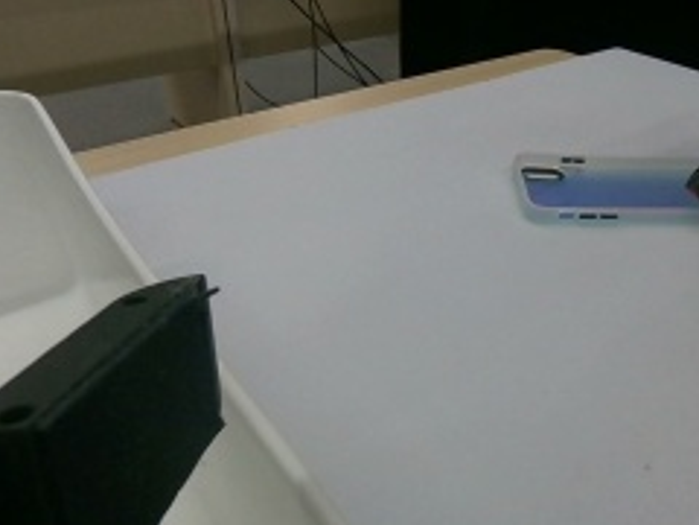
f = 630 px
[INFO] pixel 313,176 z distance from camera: 16.9 inches.
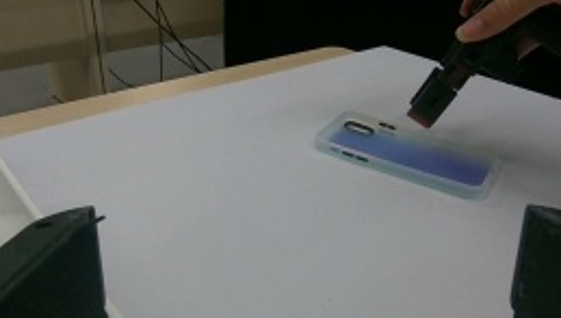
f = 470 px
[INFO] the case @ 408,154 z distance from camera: 16.6 inches.
